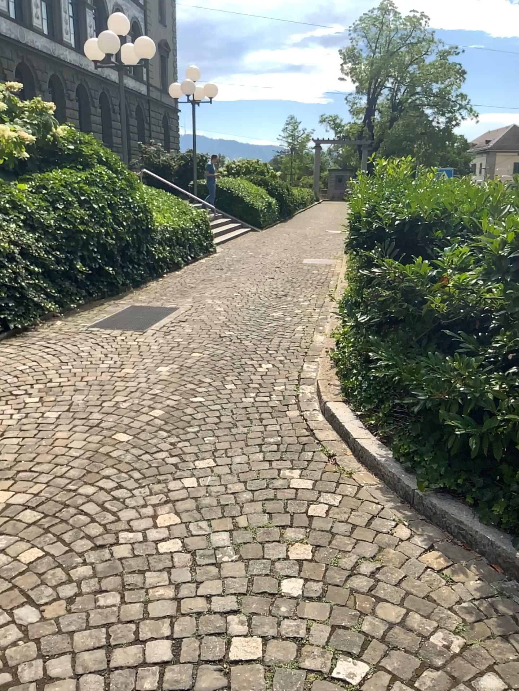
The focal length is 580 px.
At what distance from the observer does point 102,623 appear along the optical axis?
194cm

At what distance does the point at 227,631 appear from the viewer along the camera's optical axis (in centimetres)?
190

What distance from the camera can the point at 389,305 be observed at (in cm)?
363

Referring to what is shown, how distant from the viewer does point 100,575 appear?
7.19ft

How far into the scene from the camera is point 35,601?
2033 millimetres

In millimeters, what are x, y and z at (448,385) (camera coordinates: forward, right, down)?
(2756, 911, 231)

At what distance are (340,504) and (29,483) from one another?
1546 mm

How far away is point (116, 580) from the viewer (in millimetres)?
2162

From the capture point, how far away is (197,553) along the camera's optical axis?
234 cm

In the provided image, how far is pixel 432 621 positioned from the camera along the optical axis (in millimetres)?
1941

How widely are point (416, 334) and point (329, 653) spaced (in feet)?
6.27

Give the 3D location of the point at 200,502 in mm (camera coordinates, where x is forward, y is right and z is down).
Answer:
(2754, -279, 787)

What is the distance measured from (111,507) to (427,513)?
57.1 inches

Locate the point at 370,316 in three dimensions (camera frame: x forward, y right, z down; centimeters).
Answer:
(381, 74, -15)

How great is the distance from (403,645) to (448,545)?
619mm

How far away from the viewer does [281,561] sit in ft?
7.45

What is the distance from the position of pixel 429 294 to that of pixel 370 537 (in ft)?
4.31
